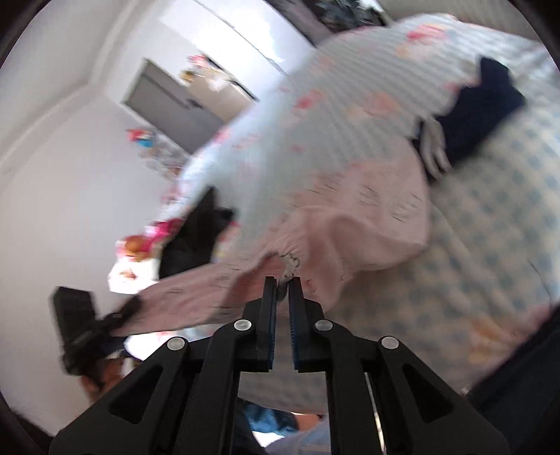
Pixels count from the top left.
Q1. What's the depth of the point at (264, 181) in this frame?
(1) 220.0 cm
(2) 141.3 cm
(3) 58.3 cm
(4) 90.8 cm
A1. 3

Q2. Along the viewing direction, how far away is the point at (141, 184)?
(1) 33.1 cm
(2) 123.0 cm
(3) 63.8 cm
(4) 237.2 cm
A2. 4

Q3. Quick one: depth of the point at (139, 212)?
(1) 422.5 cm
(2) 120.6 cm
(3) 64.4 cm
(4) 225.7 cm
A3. 4

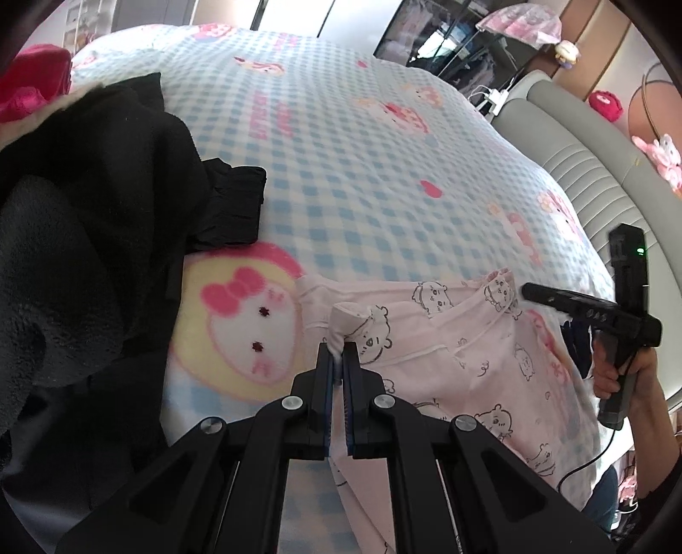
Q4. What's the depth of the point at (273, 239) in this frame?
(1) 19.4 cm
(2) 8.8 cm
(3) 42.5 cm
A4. 1

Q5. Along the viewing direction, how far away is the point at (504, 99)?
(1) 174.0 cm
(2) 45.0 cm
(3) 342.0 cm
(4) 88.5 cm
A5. 4

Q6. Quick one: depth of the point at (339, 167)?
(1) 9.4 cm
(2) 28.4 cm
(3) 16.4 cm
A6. 2

